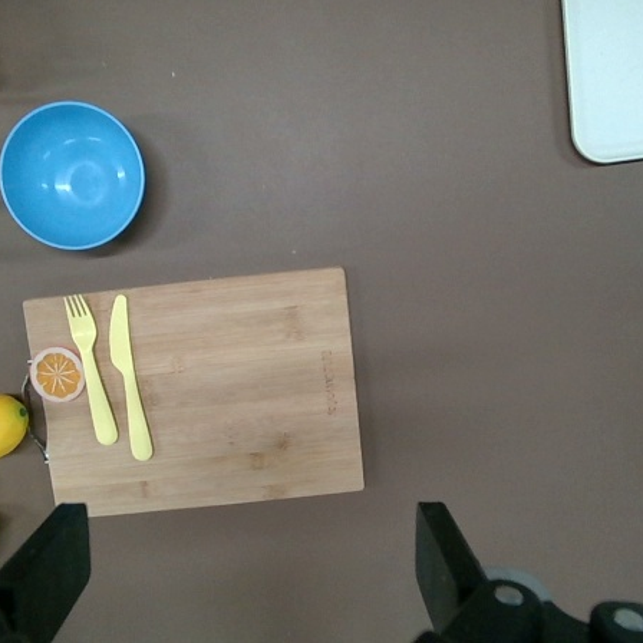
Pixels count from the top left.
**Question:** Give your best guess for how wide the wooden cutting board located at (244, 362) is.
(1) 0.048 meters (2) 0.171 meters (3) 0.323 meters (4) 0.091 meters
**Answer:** (3) 0.323 meters

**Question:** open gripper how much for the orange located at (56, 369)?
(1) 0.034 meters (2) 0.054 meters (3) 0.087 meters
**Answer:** (2) 0.054 meters

